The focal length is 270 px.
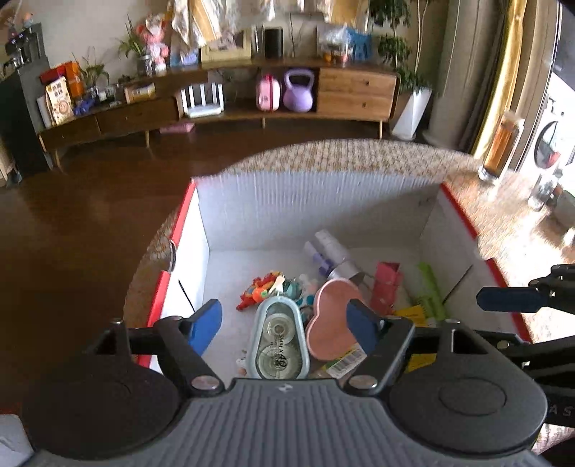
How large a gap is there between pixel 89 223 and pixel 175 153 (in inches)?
26.33

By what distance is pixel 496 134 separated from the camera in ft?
1.35

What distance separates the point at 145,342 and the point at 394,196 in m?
0.27

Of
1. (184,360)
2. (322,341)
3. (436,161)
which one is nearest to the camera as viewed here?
(184,360)

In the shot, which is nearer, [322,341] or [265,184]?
[322,341]

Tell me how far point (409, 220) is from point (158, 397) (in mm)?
313

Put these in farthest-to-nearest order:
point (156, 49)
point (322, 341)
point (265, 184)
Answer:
point (156, 49), point (265, 184), point (322, 341)

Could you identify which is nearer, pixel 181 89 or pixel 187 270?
pixel 187 270

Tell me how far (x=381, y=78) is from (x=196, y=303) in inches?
64.21

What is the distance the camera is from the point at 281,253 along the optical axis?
323 mm

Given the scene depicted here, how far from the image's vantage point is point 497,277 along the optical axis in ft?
0.57

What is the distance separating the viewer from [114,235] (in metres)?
1.05

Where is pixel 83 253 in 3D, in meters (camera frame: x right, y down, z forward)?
(-0.914, 0.066, 0.971)

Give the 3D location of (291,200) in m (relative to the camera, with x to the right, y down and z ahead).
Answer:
(0.007, -0.040, 0.277)

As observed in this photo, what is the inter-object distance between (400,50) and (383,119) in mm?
513

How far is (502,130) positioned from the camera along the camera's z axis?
39.2cm

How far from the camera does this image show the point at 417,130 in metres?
1.75

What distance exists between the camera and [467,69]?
1167 millimetres

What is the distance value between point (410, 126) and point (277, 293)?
182.2cm

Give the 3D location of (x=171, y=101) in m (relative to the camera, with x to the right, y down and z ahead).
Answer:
(-0.665, -0.810, 1.338)

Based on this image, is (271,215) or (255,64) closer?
(271,215)

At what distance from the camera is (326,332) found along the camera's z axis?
0.22 meters

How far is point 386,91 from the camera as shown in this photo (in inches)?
54.78
